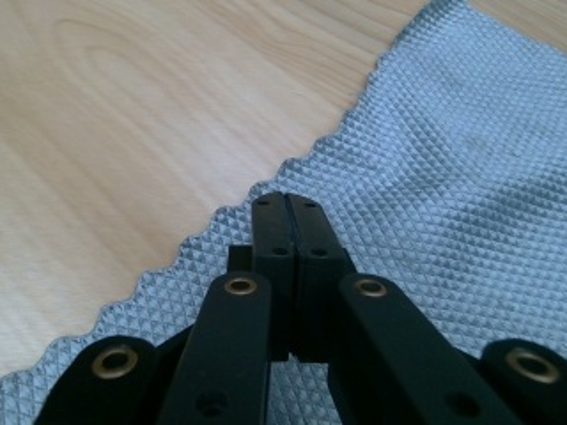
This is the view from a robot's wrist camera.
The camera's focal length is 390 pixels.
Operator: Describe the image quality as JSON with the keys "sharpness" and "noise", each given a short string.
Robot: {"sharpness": "slightly soft", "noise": "some visible grain"}
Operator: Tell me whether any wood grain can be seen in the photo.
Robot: Yes, wood grain can be seen on the surface at the upper left.
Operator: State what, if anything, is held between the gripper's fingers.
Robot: Nothing appears to be held, as the fingers are closed together.
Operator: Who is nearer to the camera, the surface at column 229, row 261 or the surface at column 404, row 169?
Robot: the surface at column 229, row 261
